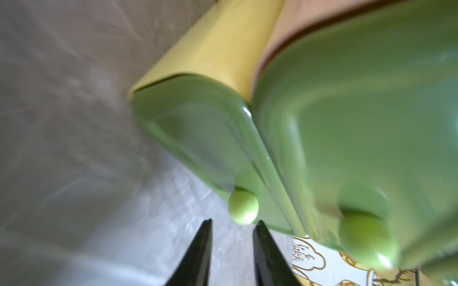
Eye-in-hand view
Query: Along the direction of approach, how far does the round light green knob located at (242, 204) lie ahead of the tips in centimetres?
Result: 2.2 centimetres
